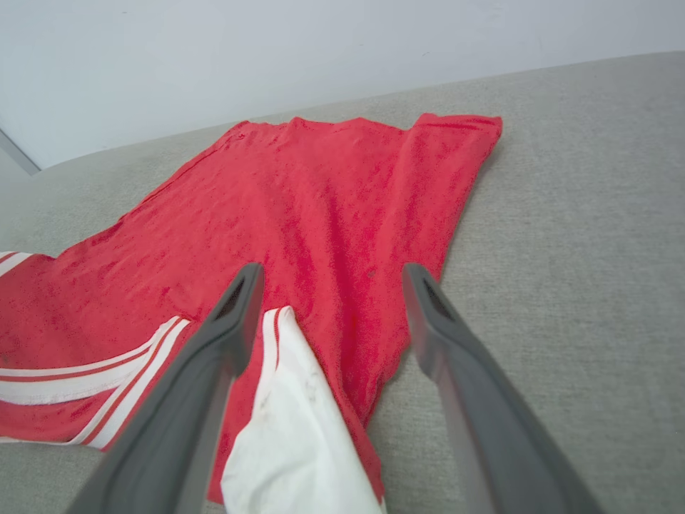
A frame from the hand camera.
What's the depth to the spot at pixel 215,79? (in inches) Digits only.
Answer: 25.1
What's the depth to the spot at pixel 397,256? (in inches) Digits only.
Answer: 8.8
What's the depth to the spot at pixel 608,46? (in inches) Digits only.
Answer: 19.8
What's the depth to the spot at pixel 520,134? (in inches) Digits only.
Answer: 11.5
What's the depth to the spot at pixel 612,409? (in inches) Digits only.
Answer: 6.2
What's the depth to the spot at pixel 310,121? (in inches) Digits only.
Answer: 15.4
